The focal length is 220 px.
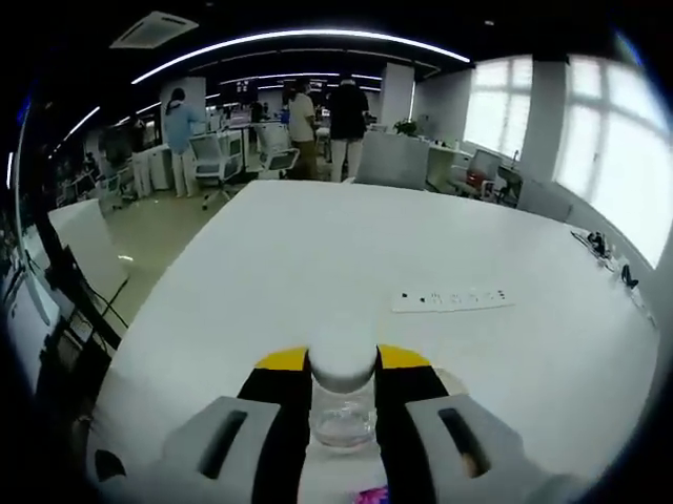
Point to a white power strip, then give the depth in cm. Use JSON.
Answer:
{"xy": [453, 299], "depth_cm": 36.4}

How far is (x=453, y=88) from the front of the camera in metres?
3.398

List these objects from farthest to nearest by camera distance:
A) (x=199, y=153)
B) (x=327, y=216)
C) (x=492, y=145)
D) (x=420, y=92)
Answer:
(x=420, y=92)
(x=492, y=145)
(x=199, y=153)
(x=327, y=216)

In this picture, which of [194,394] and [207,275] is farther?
[207,275]

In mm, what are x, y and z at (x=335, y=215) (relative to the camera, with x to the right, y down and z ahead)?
(-20, -93, 596)

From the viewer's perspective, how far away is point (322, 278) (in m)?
0.392

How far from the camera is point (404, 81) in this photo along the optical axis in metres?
4.215

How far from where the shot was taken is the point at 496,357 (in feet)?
0.846

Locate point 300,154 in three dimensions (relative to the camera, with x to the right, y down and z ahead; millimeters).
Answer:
(-522, -1159, 2487)

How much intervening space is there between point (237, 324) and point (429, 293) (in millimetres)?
328

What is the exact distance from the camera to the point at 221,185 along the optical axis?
2.390 m

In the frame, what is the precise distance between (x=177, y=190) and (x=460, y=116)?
5.236m

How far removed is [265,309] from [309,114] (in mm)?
2535

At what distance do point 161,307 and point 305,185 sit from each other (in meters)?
0.635

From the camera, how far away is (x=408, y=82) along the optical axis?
4.221 meters

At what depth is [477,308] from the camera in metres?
0.347

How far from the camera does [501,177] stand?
217.7 cm

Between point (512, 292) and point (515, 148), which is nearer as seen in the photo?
point (512, 292)
